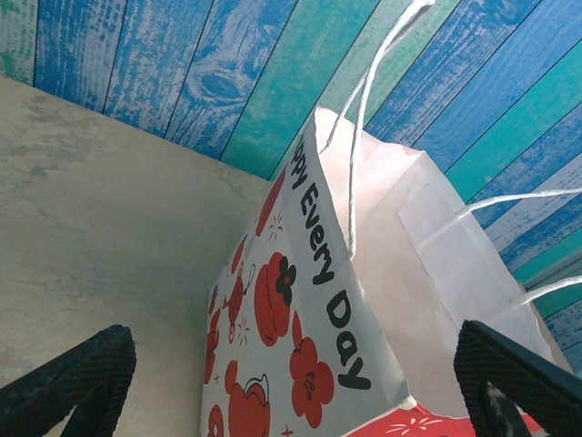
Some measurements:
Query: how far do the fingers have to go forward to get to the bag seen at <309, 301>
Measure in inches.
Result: That'd be 2.9 in.
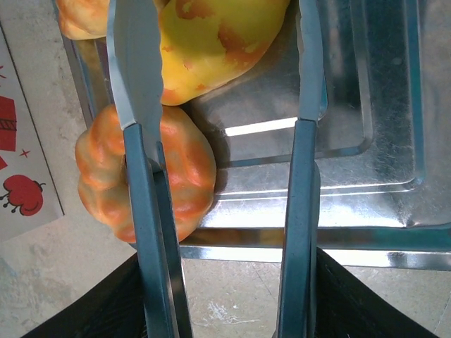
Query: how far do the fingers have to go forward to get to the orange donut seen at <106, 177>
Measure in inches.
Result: That'd be 3.8 in.
